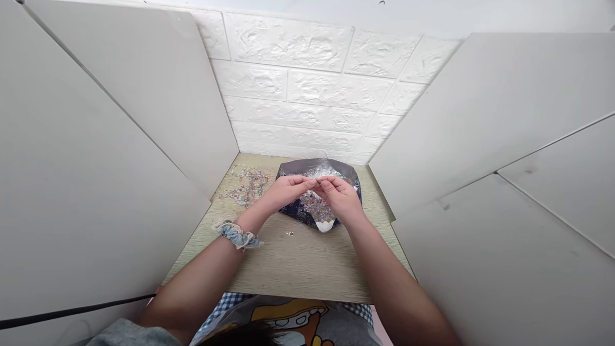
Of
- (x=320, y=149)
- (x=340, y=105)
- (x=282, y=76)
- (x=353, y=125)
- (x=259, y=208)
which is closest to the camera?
(x=259, y=208)

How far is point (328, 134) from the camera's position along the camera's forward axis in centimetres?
42.0

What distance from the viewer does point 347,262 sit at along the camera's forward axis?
0.29 metres

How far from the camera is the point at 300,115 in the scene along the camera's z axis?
1.229ft

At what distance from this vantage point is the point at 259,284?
0.822 ft

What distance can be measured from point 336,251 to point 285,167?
0.878 feet

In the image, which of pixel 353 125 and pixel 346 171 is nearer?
pixel 353 125

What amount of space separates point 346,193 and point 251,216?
158 mm

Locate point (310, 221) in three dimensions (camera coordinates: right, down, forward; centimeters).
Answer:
(0.5, 12.6, 32.1)

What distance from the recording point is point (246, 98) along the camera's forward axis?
0.34m

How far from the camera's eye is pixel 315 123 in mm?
394

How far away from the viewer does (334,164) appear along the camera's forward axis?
1.460 feet

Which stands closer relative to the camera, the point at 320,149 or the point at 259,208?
the point at 259,208

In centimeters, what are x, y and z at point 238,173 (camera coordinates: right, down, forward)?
(-18.2, 0.0, 42.0)

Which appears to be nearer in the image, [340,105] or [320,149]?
[340,105]

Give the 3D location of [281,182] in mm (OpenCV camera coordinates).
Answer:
(-44, 21, 272)

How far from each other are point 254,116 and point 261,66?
0.409 feet

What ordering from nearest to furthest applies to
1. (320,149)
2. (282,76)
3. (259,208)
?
(259,208)
(282,76)
(320,149)

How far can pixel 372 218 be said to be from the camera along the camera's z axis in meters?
0.38

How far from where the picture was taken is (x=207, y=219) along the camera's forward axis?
316 millimetres

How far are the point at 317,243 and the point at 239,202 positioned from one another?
195 millimetres

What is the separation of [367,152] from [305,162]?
0.18 metres

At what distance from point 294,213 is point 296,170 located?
0.15 m
